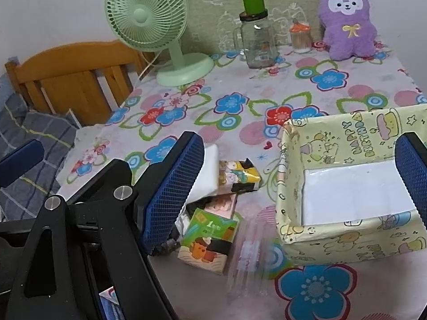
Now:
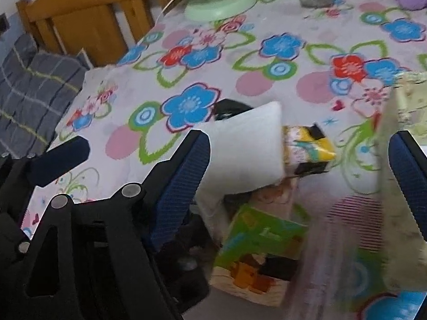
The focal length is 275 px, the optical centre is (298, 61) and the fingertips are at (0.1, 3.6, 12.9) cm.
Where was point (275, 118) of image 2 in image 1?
[212, 155]
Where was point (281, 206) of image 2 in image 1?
[224, 212]
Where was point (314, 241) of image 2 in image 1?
[242, 231]
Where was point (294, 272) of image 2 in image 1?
[229, 250]
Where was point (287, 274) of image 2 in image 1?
[225, 251]
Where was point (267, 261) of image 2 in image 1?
[211, 242]
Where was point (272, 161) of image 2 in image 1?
[208, 181]
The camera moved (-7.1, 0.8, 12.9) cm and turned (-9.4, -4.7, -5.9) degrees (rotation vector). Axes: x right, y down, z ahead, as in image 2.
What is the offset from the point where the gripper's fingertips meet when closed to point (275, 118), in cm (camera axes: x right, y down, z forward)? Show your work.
In image 1: (212, 155)
Lens distortion: too large to triangulate
Depth ~ 21.6 cm
Right of the camera = (x - centre x) * depth / focal length = (275 - 298) * 21.6 / 275 = -1.8 cm
Down from the camera = (y - centre y) * depth / focal length = (118 - 61) * 21.6 / 275 = 4.5 cm
Offset = (right, down, depth) - fingertips = (-1.8, 4.5, 21.6) - (0.1, 3.6, 12.9) = (-1.9, 0.9, 8.7) cm
Would closing now pinch that exact spot? no
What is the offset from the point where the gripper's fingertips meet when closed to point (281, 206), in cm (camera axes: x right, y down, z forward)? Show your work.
In image 1: (224, 212)
Lens distortion: too large to triangulate
Depth ~ 21.2 cm
Right of the camera ~ -1.5 cm
Down from the camera ~ 12.4 cm
Offset = (right, down, depth) - fingertips = (-1.5, 12.4, 21.2) - (0.1, 3.6, 12.9) = (-1.6, 8.8, 8.3) cm
Would closing now pinch that exact spot? no
